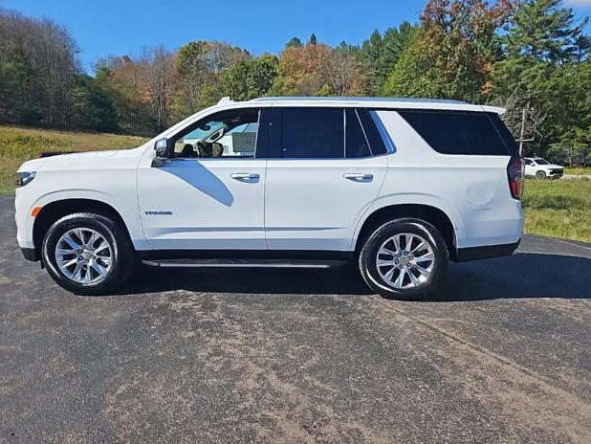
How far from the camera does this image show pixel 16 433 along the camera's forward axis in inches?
94.2

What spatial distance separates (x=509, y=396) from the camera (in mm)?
2795

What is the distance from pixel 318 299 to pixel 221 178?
1525 mm

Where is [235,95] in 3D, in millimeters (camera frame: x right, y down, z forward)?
(-8095, -17157, 60961)

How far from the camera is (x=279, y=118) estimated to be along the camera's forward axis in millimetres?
4482

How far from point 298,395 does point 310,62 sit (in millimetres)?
54994

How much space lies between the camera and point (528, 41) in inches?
1817

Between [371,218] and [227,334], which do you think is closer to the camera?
[227,334]

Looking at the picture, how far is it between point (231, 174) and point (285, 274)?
1540mm

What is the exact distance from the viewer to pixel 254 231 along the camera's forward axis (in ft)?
14.5

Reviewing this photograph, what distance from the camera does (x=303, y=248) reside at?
4.47 m

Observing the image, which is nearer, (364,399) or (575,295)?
(364,399)

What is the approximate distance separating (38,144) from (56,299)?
4229 centimetres

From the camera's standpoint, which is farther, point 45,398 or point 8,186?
point 8,186

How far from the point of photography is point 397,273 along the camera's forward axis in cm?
447

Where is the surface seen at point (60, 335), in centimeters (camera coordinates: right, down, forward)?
(-188, 91, 360)

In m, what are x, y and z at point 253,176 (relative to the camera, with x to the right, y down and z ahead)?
(-0.40, -0.44, 4.32)

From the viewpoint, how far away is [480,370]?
10.2ft

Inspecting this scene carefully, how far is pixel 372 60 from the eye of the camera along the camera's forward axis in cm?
7344

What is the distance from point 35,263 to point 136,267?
66.9 inches

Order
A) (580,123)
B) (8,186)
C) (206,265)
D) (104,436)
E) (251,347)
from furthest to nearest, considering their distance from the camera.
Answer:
1. (580,123)
2. (8,186)
3. (206,265)
4. (251,347)
5. (104,436)

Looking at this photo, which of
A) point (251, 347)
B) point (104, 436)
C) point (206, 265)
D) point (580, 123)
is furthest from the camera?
point (580, 123)

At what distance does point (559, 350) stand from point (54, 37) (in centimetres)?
7818
